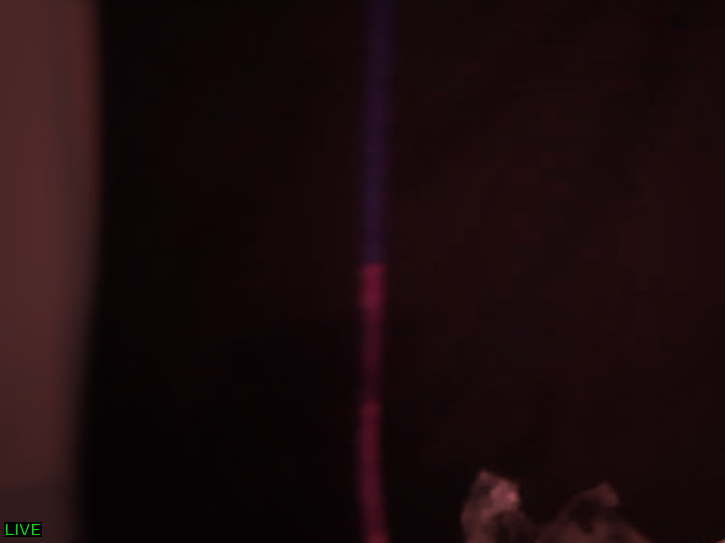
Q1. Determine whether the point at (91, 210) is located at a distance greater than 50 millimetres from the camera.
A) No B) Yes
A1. B

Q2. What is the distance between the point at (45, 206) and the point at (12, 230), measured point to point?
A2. 4 millimetres

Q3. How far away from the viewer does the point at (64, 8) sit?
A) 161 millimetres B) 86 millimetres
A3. B

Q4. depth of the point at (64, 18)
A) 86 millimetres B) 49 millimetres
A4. A

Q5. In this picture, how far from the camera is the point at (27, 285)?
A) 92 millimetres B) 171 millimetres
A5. A

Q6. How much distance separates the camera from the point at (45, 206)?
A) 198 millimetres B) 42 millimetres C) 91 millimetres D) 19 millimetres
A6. C

